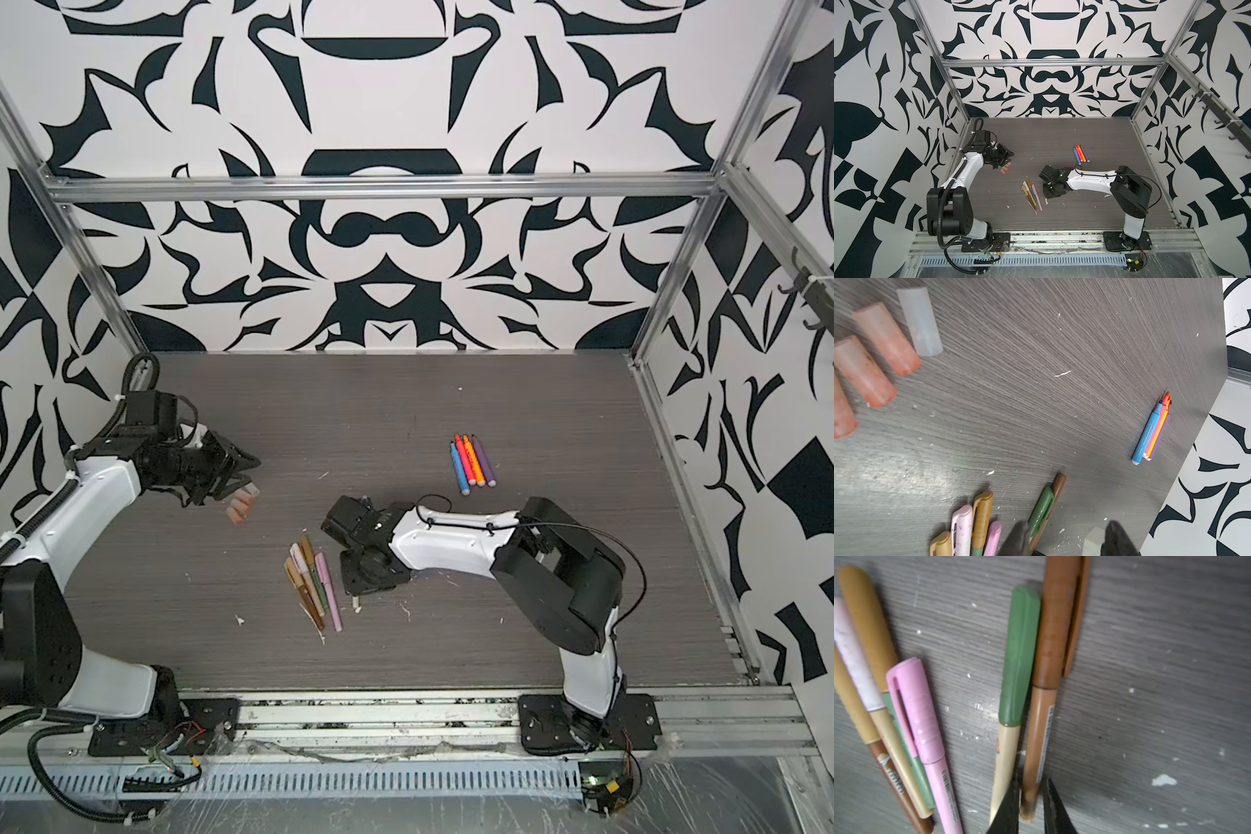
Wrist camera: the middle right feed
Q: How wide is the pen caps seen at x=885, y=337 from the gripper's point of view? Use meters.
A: Approximately 0.016 meters
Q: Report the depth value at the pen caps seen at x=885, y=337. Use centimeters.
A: Approximately 13.0 centimeters
